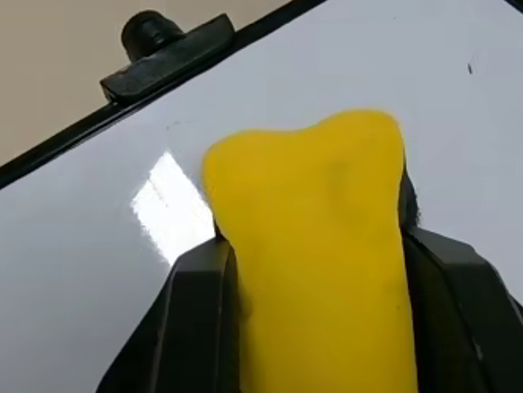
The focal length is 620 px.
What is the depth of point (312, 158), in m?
0.10
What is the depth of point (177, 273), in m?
0.09
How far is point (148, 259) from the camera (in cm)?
12.0
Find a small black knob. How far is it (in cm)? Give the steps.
Pixel: (148, 30)
Opposite edges: (124, 43), (170, 20)
Apparent size = √((170 - 124)² + (43 - 20)²) = 51 px
Physical size ≈ 1.2 cm
Distance from the camera = focal length · physical size / apparent size = 620 · 1.2 / 51 = 14.6 cm
